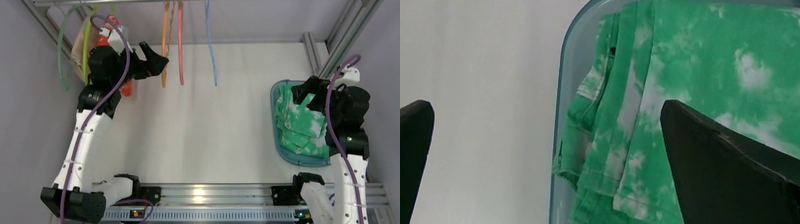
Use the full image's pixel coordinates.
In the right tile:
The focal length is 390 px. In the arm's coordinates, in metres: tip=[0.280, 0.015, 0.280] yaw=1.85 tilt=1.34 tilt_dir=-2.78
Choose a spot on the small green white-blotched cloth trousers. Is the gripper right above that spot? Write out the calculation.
Small green white-blotched cloth trousers: at (714, 81)
Going straight down, the gripper lands at: (626, 177)
Gap right in the image: about 0.078 m
Gap up in the image: about 0.067 m
Image right, in the arm's axes = (cos(yaw), sin(yaw)) = (cos(1.85), sin(1.85)) = (-0.276, 0.961)
Image up, in the arm's axes = (-sin(yaw), cos(yaw)) = (-0.961, -0.276)
Move = gap right * image right + gap up * image up = 0.078 * (-0.276, 0.961) + 0.067 * (-0.961, -0.276) = (-0.086, 0.056) m
Goal = tip + move = (0.280, 0.015) + (-0.086, 0.056) = (0.194, 0.071) m
Distance to move = sqrt((-0.086)^2 + 0.056^2) = 0.103 m
Lined up (within 0.02 m)? 0.103 >= 0.02, so no
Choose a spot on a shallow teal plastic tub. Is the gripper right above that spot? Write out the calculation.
Shallow teal plastic tub: at (565, 42)
Going straight down, the gripper lands at: (626, 177)
Gap right in the image: about -0.047 m
Gap up in the image: about 0.126 m
Image right, in the arm's axes = (cos(yaw), sin(yaw)) = (cos(1.85), sin(1.85)) = (-0.276, 0.961)
Image up, in the arm's axes = (-sin(yaw), cos(yaw)) = (-0.961, -0.276)
Move = gap right * image right + gap up * image up = -0.047 * (-0.276, 0.961) + 0.126 * (-0.961, -0.276) = (-0.108, -0.080) m
Goal = tip + move = (0.280, 0.015) + (-0.108, -0.080) = (0.172, -0.065) m
Distance to move = sqrt((-0.108)^2 + (-0.080)^2) = 0.134 m
Lined up (within 0.02 m)? 0.134 >= 0.02, so no
